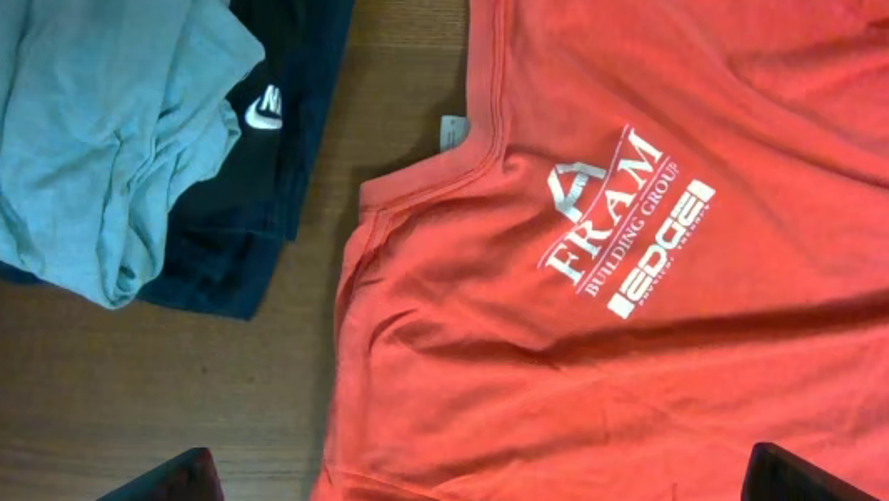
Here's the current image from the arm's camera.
If the image is split into two equal columns numbered 0 and 1 from the left, which holds the grey garment at (97, 64), column 1 or column 0? -> column 0
If x were measured rightward from the left edge, which of the grey garment at (97, 64) and the image centre would have the higher x, the object or the centre? -> the centre
To set a sponge in the opposite half of the image from the logo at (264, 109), should the robot put it in the right or left half? -> right
